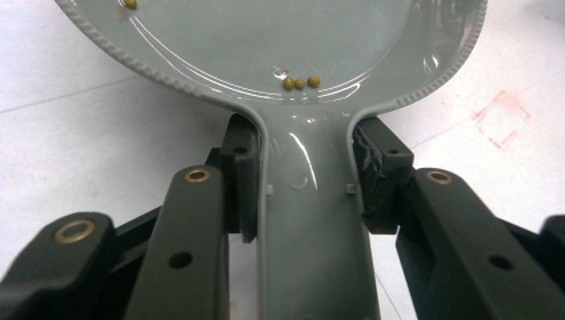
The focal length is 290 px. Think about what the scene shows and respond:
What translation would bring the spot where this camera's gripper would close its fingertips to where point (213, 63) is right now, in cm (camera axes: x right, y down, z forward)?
(-3.1, -3.2, 0.2)

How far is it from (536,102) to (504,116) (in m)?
0.035

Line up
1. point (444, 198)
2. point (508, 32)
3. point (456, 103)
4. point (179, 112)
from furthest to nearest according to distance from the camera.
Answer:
point (508, 32)
point (456, 103)
point (179, 112)
point (444, 198)

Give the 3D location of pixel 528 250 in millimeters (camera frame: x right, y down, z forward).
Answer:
(57, 21, 66)

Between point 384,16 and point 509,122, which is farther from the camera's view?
point 509,122

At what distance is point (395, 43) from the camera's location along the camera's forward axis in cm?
12.3

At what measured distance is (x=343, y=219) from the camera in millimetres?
81

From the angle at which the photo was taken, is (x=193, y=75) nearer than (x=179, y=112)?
Yes

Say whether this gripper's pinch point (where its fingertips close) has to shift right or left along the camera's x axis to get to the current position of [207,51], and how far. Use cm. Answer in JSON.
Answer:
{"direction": "left", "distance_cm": 3.3}

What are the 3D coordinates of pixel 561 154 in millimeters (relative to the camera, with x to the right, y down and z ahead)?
(179, -4, 184)

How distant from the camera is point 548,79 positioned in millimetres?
209

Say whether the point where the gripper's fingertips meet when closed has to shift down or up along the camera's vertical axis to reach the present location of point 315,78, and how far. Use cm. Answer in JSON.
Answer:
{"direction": "up", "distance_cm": 2.7}

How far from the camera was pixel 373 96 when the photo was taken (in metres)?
0.102

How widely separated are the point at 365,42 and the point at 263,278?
102 mm

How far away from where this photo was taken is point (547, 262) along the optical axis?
2.43 inches

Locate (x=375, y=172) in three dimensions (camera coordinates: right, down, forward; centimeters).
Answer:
(2.5, 0.3, 7.9)

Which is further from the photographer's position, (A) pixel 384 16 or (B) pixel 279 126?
(A) pixel 384 16

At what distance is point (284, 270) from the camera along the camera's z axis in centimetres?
7.5

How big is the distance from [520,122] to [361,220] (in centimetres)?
17.5

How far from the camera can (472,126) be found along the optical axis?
0.580 feet

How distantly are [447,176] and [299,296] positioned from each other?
50 mm

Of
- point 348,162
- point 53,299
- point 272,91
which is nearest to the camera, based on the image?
point 53,299

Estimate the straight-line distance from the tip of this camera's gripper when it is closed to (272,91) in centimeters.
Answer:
2.4

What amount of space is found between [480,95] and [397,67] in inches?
4.49

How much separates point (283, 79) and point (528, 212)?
6.23 inches

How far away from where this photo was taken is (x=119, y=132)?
0.424 feet

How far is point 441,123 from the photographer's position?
17.2cm
